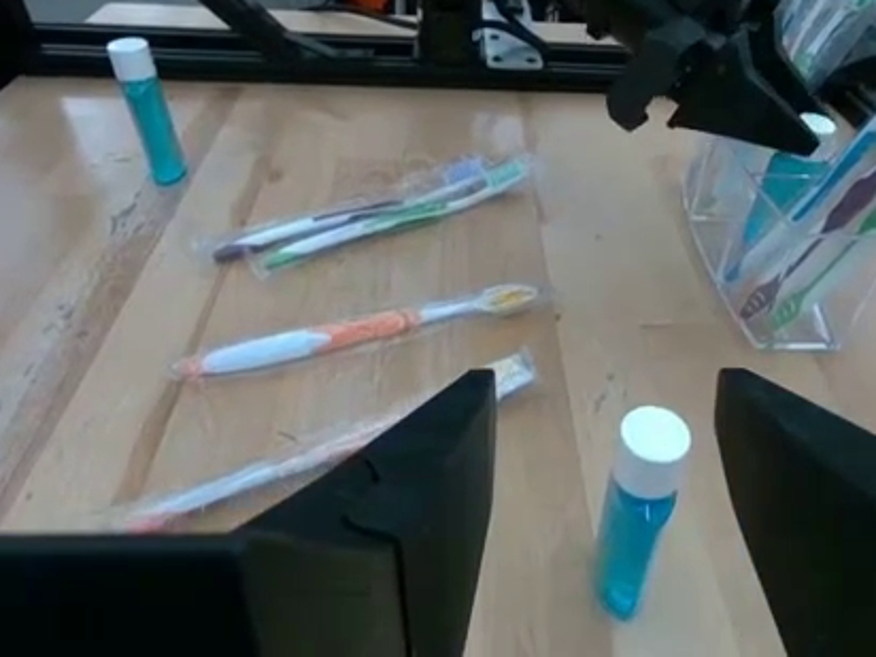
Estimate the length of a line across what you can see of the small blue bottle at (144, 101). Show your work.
True span ≈ 9.3 cm
Opposite edges: (125, 39), (170, 183)
Span in the image = √((170 - 125)² + (183 - 39)²) = 151 px
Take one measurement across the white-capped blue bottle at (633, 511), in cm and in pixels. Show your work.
True span ≈ 2.2 cm
Opposite edges: (605, 504), (666, 520)
Span in the image = √((666 - 605)² + (520 - 504)²) = 63 px
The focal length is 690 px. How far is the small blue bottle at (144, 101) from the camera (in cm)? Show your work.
Distance = focal length · true span / span in the image = 690 · 9.3 / 151 = 42.5 cm
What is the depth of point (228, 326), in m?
0.361
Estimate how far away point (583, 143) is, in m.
0.550
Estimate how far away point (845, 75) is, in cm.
64.0
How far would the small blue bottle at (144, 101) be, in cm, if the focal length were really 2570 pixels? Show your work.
Distance = focal length · true span / span in the image = 2570 · 9.3 / 151 = 158.3 cm
